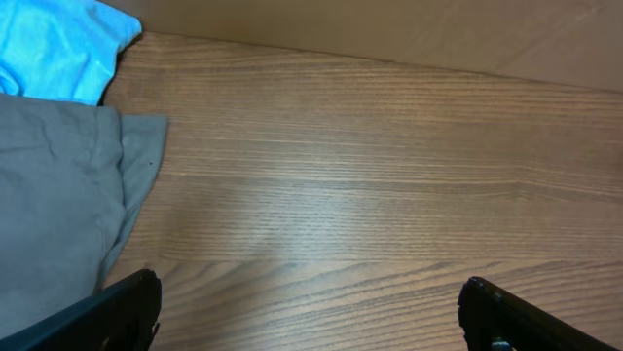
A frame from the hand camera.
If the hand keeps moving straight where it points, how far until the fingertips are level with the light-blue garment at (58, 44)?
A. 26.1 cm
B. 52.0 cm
A
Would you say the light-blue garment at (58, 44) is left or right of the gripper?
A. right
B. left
B
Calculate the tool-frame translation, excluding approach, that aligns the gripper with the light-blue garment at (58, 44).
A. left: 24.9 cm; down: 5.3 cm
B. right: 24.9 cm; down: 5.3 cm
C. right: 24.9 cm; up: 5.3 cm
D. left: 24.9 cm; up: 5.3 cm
D
